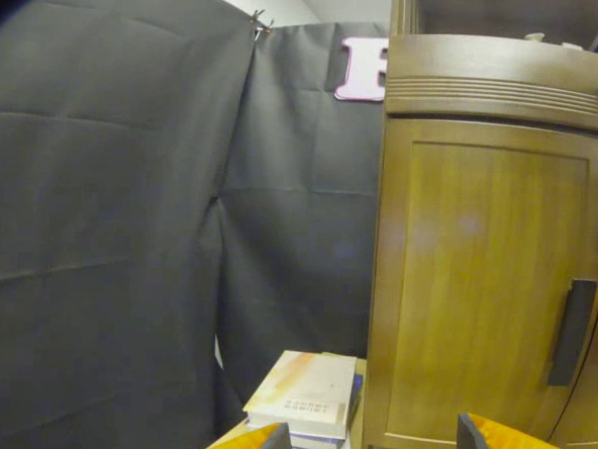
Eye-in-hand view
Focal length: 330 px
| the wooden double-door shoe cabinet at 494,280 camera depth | 32 cm |
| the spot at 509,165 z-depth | 32 cm |
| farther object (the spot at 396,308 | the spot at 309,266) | The spot at 309,266 |
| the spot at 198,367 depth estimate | 96 cm |
